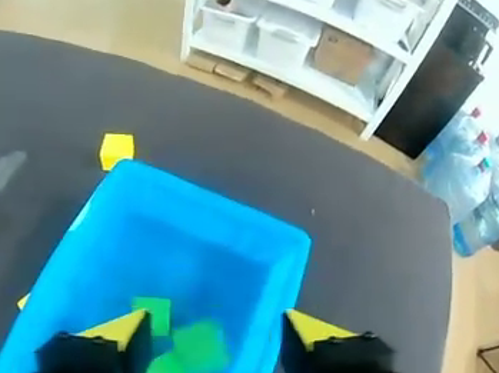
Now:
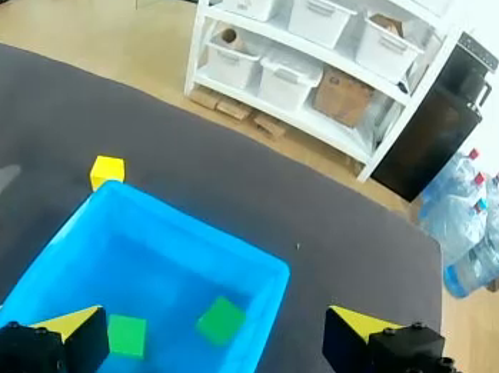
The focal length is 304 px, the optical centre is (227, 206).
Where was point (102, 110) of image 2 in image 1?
[103, 86]
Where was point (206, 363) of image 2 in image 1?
[232, 336]
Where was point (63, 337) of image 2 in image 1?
[120, 346]
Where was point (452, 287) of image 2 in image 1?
[458, 246]
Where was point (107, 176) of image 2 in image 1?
[119, 155]
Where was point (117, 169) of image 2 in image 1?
[127, 146]
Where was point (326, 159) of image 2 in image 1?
[328, 117]
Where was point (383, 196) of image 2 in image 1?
[387, 154]
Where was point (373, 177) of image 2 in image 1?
[376, 135]
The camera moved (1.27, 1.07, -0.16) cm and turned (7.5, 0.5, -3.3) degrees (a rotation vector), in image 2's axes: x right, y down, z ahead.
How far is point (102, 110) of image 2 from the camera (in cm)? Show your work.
Same point in image 1: (103, 86)
Lens distortion: too large to triangulate
Depth ~ 40.1 cm
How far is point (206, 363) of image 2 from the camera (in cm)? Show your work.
Same point in image 1: (232, 336)
Lens distortion: too large to triangulate
Depth ~ 23.2 cm
